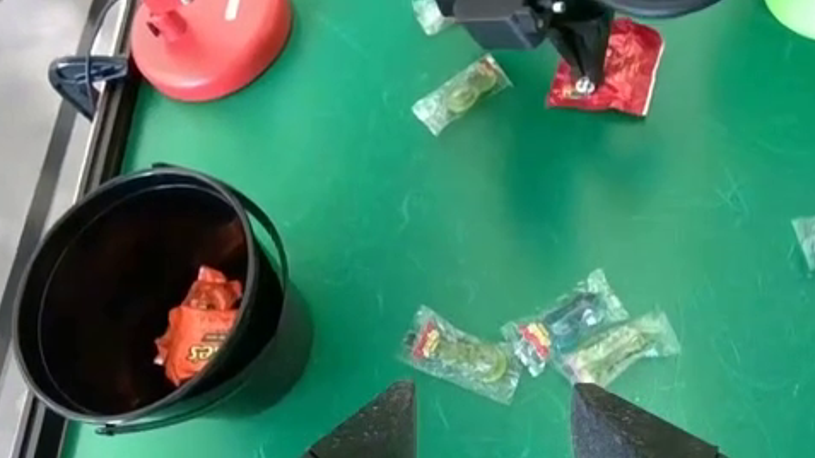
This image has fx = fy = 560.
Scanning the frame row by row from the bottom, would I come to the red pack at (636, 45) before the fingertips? no
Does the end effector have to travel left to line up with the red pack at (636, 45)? no
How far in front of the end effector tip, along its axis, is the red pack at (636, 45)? 33.9 centimetres
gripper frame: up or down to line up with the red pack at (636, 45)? up
